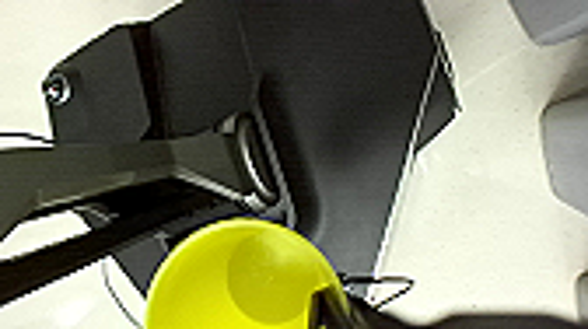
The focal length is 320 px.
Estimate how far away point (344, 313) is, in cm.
12.4
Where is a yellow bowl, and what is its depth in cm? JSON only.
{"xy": [243, 274], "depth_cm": 18.3}
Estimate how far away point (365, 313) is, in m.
0.119
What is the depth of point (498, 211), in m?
0.655
